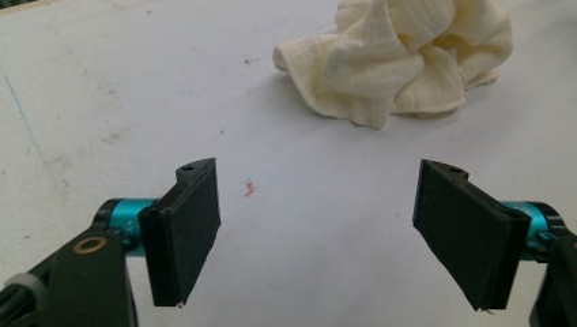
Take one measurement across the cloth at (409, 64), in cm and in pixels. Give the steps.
Actual span ≈ 17.1 cm
Edge pixels: (275, 64), (498, 64)
Span in pixels = 498 − 275 = 223 px
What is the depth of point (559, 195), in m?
0.18
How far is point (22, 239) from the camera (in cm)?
15.9
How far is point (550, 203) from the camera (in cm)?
17.6
